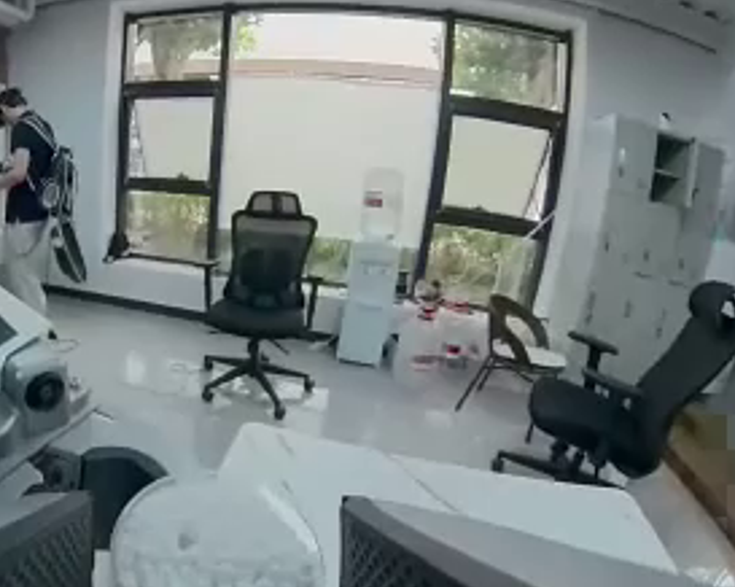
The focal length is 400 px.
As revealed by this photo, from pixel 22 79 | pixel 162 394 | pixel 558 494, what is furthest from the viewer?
pixel 22 79

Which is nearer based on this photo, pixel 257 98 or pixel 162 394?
pixel 162 394

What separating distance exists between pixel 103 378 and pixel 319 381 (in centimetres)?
130.7

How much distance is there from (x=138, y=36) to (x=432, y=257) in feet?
10.112

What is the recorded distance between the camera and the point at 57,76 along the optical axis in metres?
2.505

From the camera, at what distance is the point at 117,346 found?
7.500 feet

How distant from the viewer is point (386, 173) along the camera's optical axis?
2.693 meters

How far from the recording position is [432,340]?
2680 millimetres

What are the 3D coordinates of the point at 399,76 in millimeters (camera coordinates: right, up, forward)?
(315, 1608, 2976)

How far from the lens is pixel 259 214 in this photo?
237.0 cm

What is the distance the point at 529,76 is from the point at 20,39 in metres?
4.295

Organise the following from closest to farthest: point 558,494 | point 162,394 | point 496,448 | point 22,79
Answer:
point 558,494, point 162,394, point 496,448, point 22,79

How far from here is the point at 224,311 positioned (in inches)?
81.16

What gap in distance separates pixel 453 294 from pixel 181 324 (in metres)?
2.158

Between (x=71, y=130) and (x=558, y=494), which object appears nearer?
(x=558, y=494)

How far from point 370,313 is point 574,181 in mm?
1732

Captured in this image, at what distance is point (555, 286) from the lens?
3005 mm

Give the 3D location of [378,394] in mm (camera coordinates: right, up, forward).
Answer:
(80, -610, 2513)

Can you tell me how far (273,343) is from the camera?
114.75 inches

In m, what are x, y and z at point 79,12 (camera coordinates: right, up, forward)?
(-2.176, 2.448, 2.394)

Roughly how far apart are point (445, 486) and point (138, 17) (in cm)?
390.9

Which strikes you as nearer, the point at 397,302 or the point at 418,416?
the point at 418,416

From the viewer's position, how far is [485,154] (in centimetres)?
315.7
